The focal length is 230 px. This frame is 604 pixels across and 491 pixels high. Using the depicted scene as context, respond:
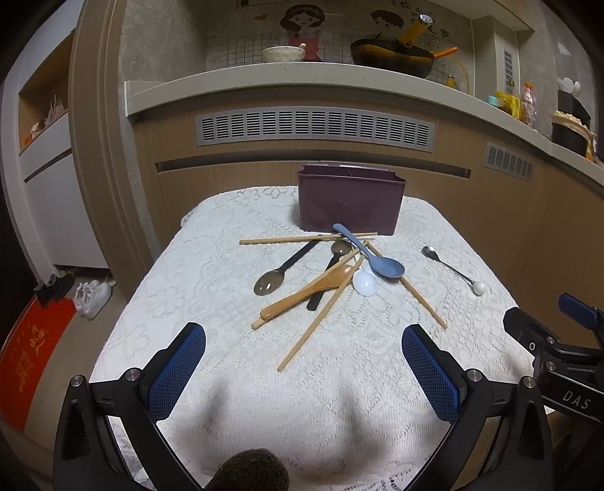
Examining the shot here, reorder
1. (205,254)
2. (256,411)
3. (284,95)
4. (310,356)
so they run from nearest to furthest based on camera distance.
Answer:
(256,411), (310,356), (205,254), (284,95)

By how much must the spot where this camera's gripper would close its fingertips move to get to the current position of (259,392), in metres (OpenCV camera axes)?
(-0.039, 0.090, 0.054)

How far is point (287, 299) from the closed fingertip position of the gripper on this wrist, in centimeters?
13.6

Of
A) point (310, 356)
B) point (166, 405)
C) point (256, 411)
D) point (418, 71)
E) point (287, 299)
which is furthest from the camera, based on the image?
point (418, 71)

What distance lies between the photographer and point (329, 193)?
14.77 inches

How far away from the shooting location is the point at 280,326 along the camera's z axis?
248 millimetres

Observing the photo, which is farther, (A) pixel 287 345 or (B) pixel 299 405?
(A) pixel 287 345

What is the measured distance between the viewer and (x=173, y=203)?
22.77 inches

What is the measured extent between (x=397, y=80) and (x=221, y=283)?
542 mm

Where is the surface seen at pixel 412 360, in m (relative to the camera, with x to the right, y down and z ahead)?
(0.051, 0.049, 0.092)

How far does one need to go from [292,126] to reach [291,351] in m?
0.468

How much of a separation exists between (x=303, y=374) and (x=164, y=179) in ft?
1.984

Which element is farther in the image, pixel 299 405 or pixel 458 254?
pixel 458 254

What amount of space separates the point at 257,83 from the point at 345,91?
0.651 ft

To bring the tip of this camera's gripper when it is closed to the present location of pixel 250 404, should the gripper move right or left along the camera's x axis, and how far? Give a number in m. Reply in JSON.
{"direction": "left", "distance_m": 0.047}

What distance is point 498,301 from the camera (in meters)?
0.257

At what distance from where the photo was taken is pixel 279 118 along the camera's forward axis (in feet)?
1.518

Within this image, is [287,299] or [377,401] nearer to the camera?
[377,401]

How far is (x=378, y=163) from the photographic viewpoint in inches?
20.80

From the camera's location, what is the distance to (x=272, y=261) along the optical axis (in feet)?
1.141

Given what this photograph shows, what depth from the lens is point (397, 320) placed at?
25.3 centimetres

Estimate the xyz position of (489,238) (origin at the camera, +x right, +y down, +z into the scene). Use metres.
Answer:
(0.665, -0.063, 0.630)

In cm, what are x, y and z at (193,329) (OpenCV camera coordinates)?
(-5.1, 3.5, 9.6)

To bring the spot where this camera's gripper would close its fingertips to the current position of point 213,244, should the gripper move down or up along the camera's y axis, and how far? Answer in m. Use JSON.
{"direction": "up", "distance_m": 0.054}

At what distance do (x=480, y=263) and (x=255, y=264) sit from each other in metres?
0.402

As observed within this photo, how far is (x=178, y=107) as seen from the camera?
42.9cm

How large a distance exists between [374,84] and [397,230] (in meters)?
0.329
